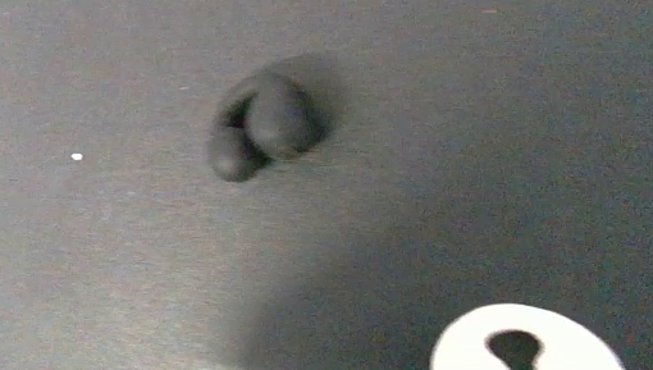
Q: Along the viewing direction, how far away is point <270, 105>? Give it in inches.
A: 4.5
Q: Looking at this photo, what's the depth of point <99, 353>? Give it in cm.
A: 14.4
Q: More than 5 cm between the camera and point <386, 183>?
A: Yes
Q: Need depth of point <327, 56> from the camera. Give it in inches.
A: 4.9
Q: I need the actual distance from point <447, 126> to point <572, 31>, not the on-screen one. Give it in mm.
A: 28
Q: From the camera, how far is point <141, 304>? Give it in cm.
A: 13.9
